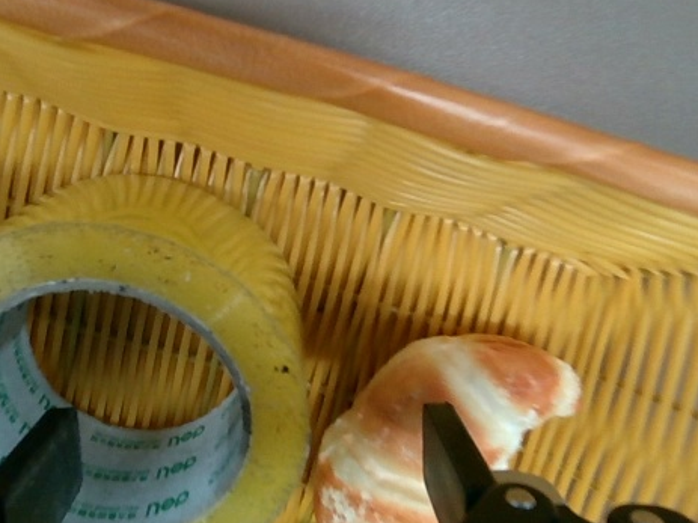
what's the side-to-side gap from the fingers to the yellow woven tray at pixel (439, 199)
Right by 0.052 m
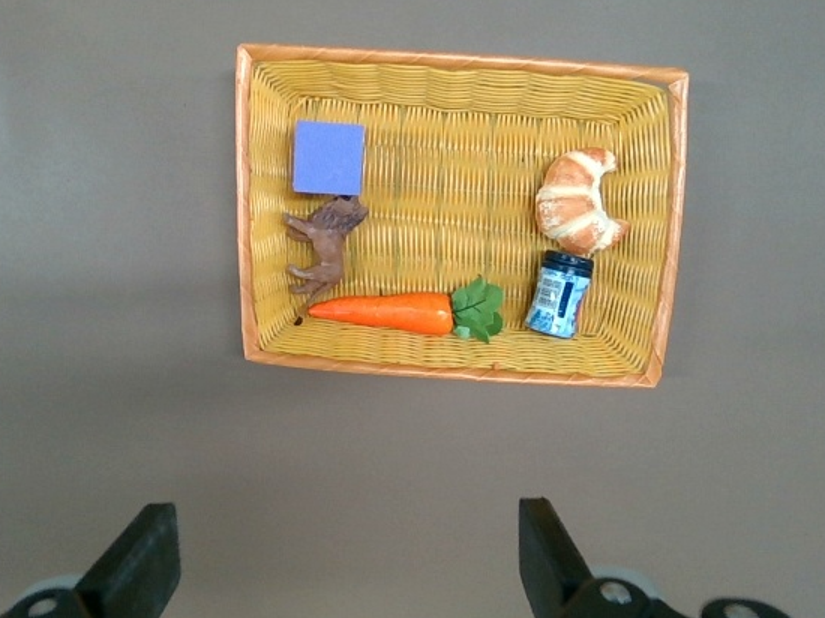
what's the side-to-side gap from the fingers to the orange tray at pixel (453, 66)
Right by 0.069 m
